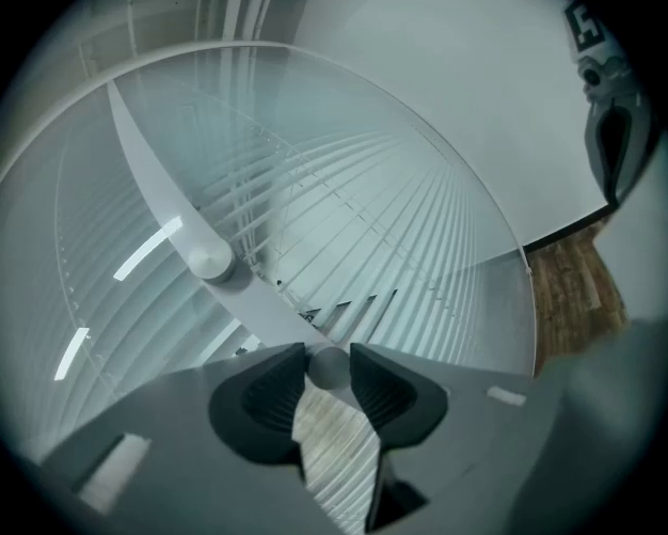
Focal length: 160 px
How far off is the small round control knob at x=328, y=366 from the spot at x=213, y=273? Use a full sentence. The straight-line distance between the spot at x=213, y=273 and the small round control knob at x=328, y=366 is 9.8cm.
I need to know if the spot at x=383, y=336 is closer than 20cm to the camera. (Y/N) Y
What's the camera's distance to the spot at x=206, y=277? Use a full sentence. The camera is separated from the spot at x=206, y=277 by 7.7cm.
